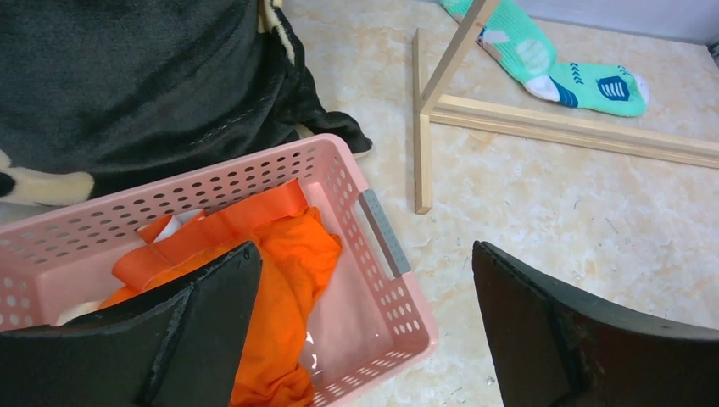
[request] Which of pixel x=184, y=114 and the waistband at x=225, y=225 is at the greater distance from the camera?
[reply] The waistband at x=225, y=225, by depth.
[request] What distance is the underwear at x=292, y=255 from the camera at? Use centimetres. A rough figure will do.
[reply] I'd estimate 35 cm.
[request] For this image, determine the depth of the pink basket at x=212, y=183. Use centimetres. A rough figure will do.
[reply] Somewhere near 31 cm.
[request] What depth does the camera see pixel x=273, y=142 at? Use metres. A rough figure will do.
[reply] Roughly 0.33 m from the viewpoint.
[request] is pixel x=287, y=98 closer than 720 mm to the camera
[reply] yes
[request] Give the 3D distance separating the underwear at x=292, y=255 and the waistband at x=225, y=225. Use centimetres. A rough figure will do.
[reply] It's about 7 cm.
